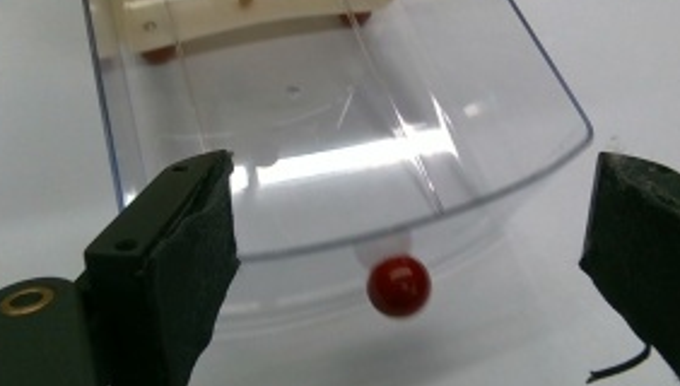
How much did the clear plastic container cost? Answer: The photo doesn't show its price, so I can't tell.
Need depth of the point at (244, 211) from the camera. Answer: about 192 mm
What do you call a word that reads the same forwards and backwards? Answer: It is called a palindrome.
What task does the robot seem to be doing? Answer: Opening or closing a drawer
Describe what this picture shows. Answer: Two dark gripper fingers are on either side of a clear plastic drawer with a round red knob on its front, above a pale surface.
